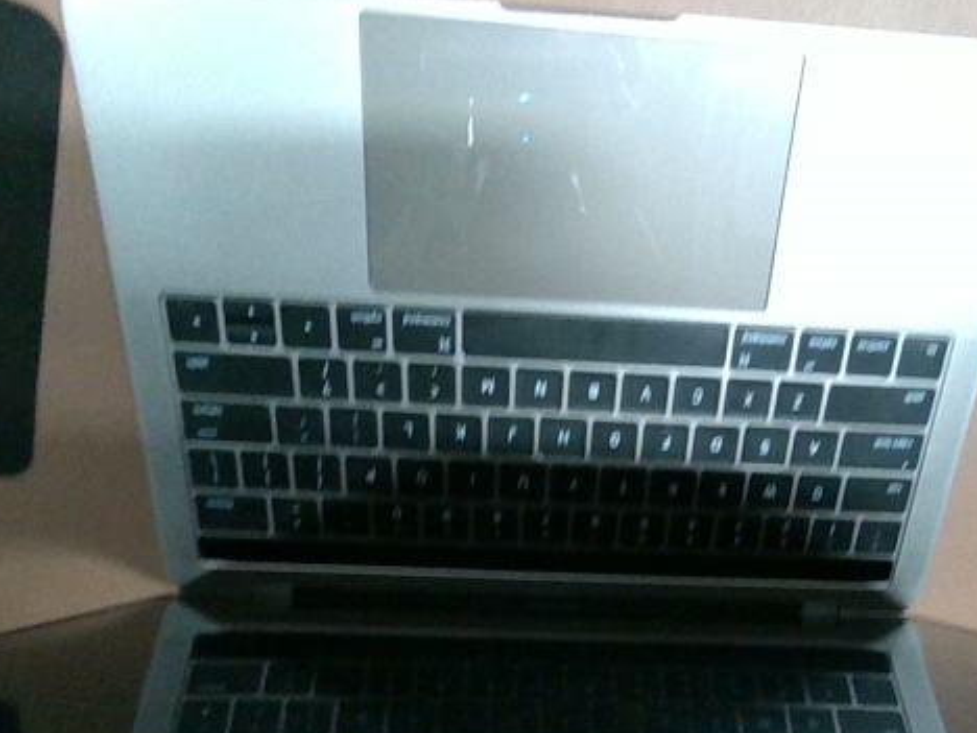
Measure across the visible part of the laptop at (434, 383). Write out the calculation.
Real size ≈ 30.3 cm
Endpoints: (130, 361), (966, 423)
Size in the image = √((966 - 130)² + (423 - 361)²) = 838 px
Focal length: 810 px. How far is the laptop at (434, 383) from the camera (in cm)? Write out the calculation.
Depth = focal length × real size / size in the image = 810 × 30.3 / 838 = 29.3 cm
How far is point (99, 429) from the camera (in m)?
0.29
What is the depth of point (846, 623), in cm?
32.2
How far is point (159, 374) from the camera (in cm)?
28.1
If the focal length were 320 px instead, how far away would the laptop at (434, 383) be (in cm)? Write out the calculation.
Depth = focal length × real size / size in the image = 320 × 30.3 / 838 = 11.6 cm
